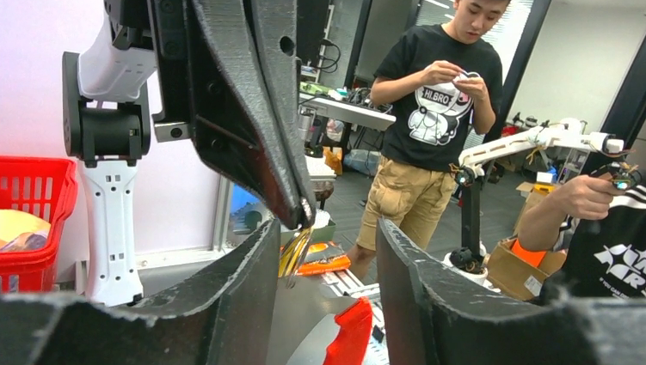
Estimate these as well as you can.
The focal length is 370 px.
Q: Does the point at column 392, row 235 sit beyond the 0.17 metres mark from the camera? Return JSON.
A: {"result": false}
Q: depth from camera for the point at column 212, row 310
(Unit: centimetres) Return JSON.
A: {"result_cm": 6.4}
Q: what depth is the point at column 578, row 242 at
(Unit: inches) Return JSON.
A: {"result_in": 30.9}
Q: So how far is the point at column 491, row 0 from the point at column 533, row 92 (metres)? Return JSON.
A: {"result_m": 3.429}
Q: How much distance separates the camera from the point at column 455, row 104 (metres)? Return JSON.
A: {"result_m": 1.358}
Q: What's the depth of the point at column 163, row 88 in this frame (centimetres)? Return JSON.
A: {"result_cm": 18.6}
